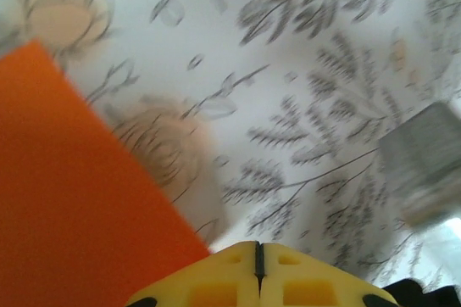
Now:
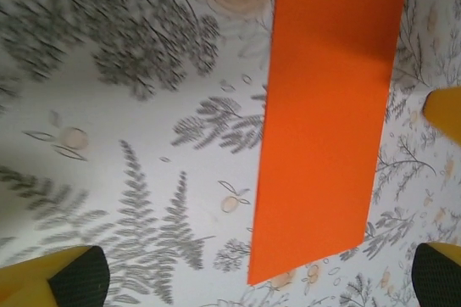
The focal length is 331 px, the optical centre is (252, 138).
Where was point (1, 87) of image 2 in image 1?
out of view
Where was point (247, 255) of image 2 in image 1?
out of view
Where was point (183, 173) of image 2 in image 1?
out of view
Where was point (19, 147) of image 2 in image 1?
out of view
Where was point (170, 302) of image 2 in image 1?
out of view
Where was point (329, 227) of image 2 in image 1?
out of view
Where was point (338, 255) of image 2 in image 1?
out of view
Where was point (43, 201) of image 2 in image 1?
out of view
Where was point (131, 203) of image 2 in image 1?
out of view
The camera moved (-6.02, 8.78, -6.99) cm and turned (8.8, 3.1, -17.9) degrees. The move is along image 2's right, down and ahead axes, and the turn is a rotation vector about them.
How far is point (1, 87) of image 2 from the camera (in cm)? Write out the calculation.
In image 1: out of view, so can't triangulate
Estimated depth ≈ 9.5 cm
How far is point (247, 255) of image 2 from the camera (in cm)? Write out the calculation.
In image 1: out of view, so can't triangulate
Estimated depth ≈ 16.9 cm
